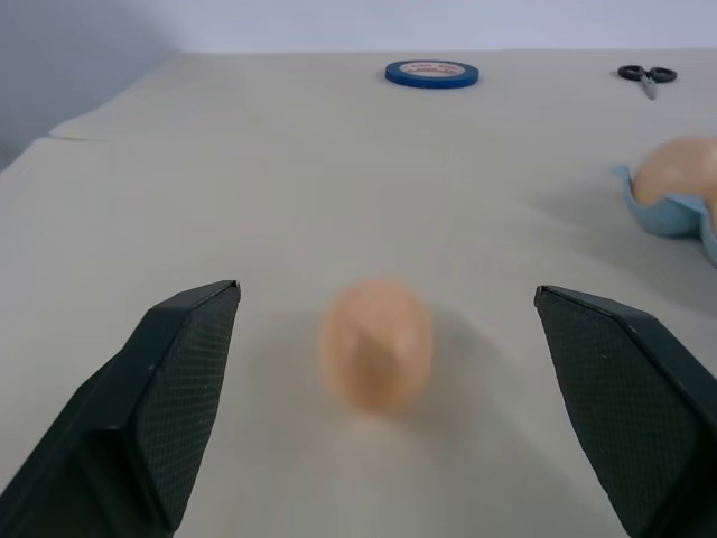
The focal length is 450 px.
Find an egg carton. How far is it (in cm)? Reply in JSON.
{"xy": [680, 215], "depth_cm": 22.2}
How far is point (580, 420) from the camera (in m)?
0.08
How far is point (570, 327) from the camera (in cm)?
8.8
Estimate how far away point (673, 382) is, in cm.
6.2
